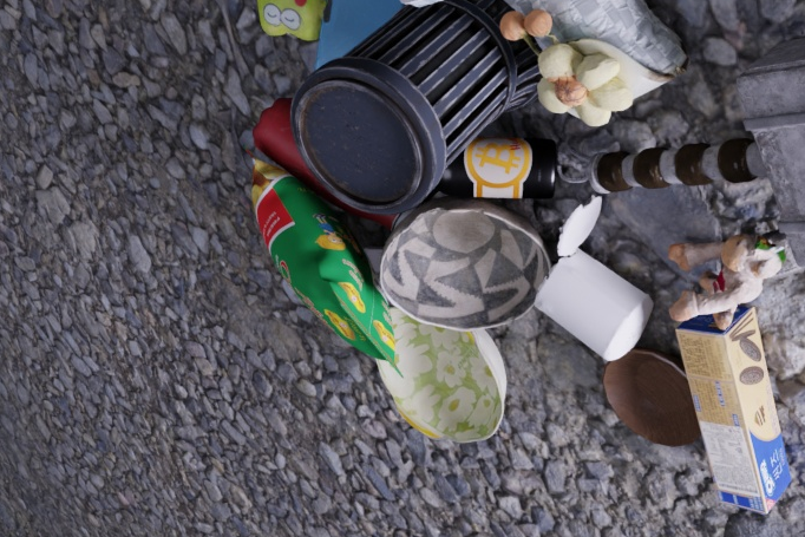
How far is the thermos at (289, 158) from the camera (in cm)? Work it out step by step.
Opposite edges: (272, 104), (387, 229)
Real span across the view ≈ 19.2 cm
Span in pixels = √((387 - 272)² + (229 - 104)²) = 170 px
Focal length ≈ 1080 px
Depth = focal length · real span / span in pixels = 1080 · 19.2 / 170 = 122.0 cm
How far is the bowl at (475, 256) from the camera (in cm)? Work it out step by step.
Opposite edges: (378, 264), (550, 264)
Real span across the view ≈ 18.1 cm
Span in pixels = 550 - 378 = 172 px
Depth = focal length · real span / span in pixels = 1080 · 18.1 / 172 = 113.7 cm
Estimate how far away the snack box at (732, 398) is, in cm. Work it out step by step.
Opposite edges: (710, 317), (756, 511)
Real span across the view ≈ 19.3 cm
Span in pixels = √((756 - 710)² + (511 - 317)²) = 199 px
Depth = focal length · real span / span in pixels = 1080 · 19.3 / 199 = 104.7 cm
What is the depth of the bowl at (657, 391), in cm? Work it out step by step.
Opposite edges: (606, 397), (692, 398)
Real span across the view ≈ 8.9 cm
Span in pixels = √((692 - 606)² + (398 - 397)²) = 86 px
Depth = focal length · real span / span in pixels = 1080 · 8.9 / 86 = 111.8 cm
